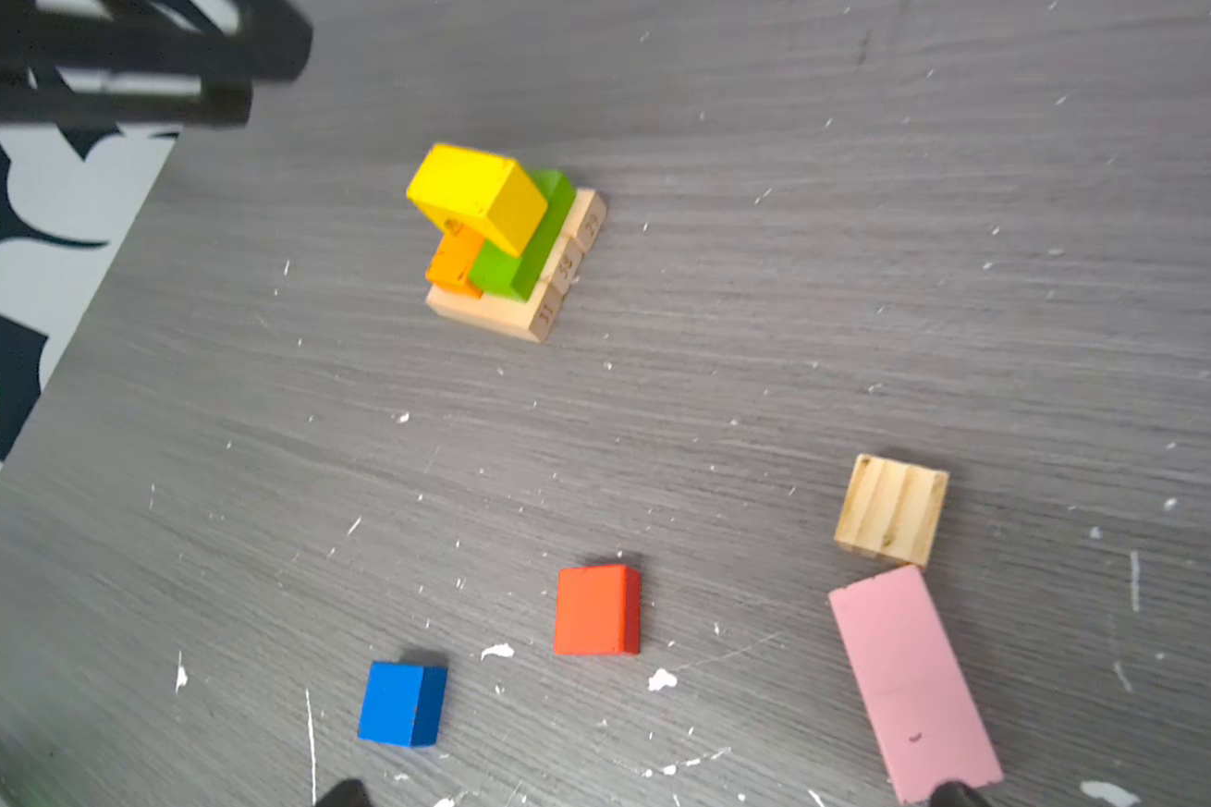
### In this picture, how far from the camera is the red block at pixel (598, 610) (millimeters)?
roughly 234mm

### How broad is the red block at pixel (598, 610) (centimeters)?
roughly 3.3cm

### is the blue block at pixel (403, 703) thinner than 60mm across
yes

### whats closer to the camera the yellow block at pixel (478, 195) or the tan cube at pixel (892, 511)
the tan cube

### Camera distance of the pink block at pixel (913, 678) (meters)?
roughly 0.183m

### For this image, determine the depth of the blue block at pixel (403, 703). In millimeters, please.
roughly 259mm

